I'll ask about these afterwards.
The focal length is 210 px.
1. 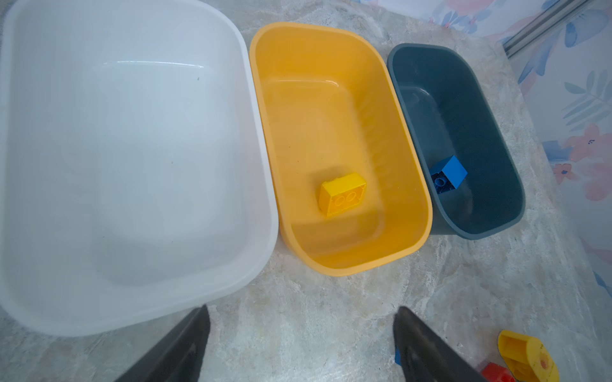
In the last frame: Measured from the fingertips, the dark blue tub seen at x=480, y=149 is 14.4 in away.
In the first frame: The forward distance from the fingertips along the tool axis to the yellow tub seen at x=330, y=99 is 10.3 in.
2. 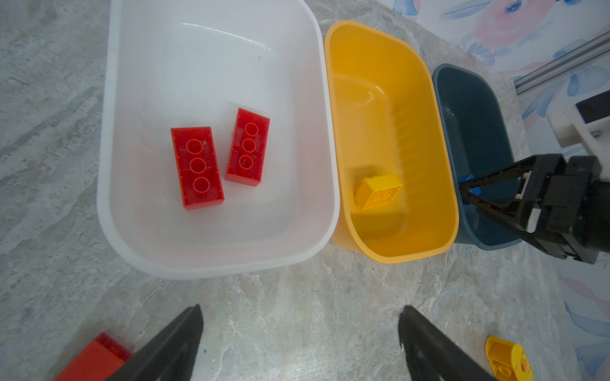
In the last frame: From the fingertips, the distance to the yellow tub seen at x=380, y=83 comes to 12.7 in.
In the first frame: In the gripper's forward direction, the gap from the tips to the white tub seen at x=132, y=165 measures 5.3 in.
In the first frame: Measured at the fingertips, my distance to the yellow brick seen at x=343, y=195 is 6.1 in.
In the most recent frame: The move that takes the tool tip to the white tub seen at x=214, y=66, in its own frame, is 3.4 in to the left, 4.0 in up and 7.9 in forward.
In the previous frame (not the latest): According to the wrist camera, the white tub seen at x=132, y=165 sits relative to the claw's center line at 0.8 in up.
